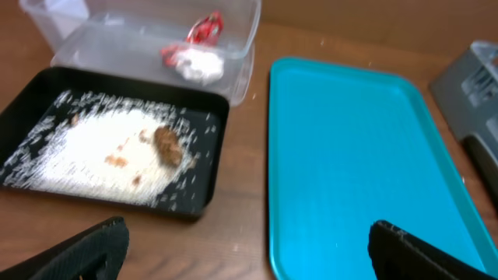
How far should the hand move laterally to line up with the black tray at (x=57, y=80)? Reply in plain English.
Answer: The lateral offset of the black tray from the gripper fingertips is 27.9 cm left.
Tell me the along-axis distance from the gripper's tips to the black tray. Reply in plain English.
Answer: Ignoring sideways offset, the black tray is ahead of the fingertips along the gripper's axis by 29.4 cm.
